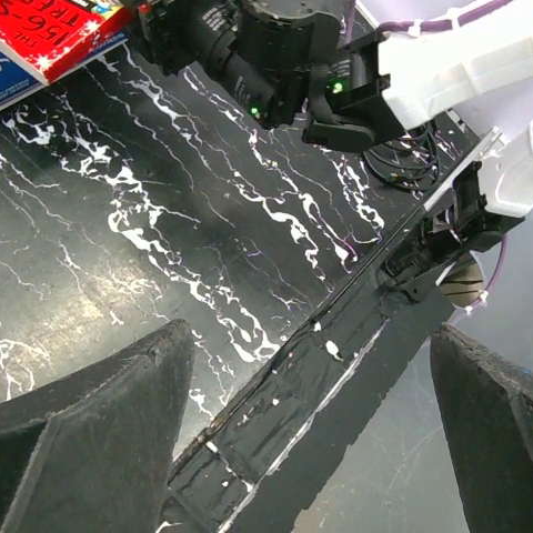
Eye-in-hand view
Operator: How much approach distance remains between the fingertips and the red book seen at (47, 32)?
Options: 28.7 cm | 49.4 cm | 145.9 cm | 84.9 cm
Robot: 28.7 cm
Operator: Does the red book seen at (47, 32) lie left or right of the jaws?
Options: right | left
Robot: left
